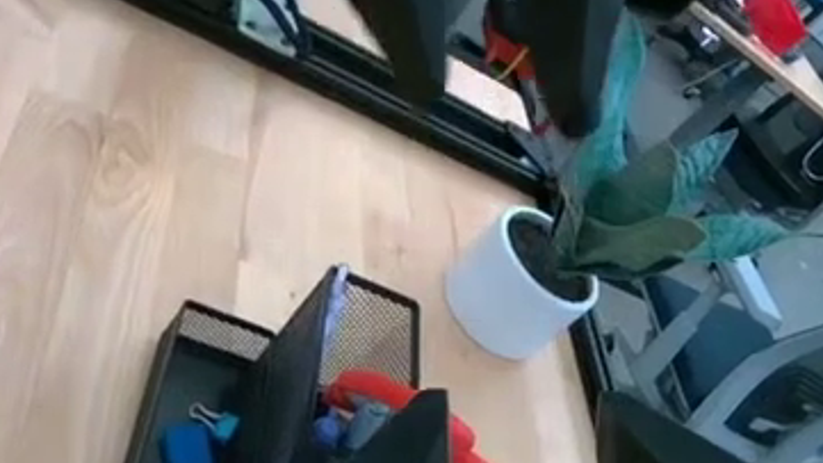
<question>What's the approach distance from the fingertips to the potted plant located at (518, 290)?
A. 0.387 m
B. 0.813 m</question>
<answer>A</answer>
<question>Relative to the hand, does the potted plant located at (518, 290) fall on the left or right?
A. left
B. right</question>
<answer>B</answer>
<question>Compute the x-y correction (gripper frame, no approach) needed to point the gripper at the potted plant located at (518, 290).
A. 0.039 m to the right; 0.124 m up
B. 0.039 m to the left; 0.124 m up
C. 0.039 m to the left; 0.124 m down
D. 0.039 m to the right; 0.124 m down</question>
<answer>D</answer>
